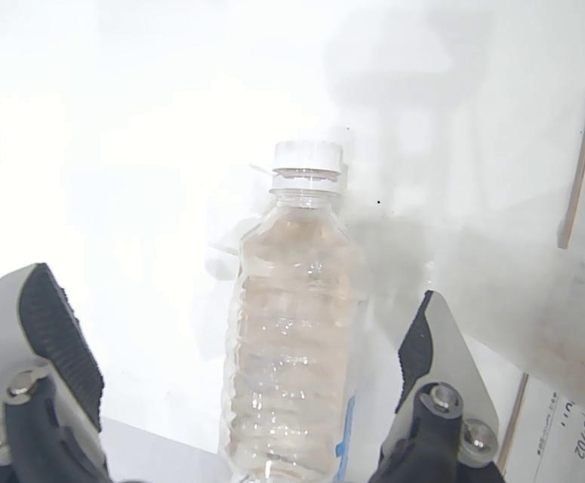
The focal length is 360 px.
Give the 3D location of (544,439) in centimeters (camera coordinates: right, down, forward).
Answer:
(12.2, 9.5, 17.5)

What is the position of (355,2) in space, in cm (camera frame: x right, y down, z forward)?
(3.0, -11.6, 18.8)

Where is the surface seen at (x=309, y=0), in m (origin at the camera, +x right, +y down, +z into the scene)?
(0.008, -0.119, 0.188)

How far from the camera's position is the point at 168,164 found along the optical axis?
19.8 cm

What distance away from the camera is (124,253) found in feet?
0.672

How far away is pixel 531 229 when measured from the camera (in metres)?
0.195

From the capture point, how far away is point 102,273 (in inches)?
8.13

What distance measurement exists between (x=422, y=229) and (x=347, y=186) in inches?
1.75

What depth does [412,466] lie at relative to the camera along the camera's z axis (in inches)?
2.78

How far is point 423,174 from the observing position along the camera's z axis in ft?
0.639

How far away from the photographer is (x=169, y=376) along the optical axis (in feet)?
0.695

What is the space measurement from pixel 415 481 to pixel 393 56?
18.4cm

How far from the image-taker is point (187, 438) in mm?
216

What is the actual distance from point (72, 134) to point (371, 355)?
0.701ft

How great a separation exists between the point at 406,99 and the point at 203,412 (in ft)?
0.690

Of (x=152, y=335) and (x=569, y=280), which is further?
(x=152, y=335)

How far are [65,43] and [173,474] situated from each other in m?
0.990

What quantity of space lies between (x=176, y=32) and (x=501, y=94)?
0.166 metres

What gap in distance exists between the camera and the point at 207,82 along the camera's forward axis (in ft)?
0.634
